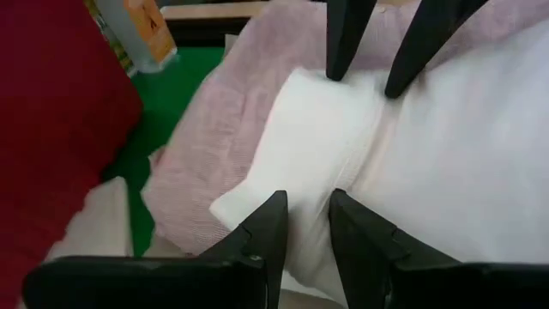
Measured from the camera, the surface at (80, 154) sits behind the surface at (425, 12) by 17.2cm.
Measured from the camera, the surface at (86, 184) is 29.1cm away.
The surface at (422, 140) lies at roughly 10.9cm from the camera.
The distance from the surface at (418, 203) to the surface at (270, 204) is 5.3cm.
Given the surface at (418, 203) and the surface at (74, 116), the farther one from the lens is the surface at (74, 116).
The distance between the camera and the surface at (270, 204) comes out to 9.2cm.
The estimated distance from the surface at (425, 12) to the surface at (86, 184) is 32.9cm.
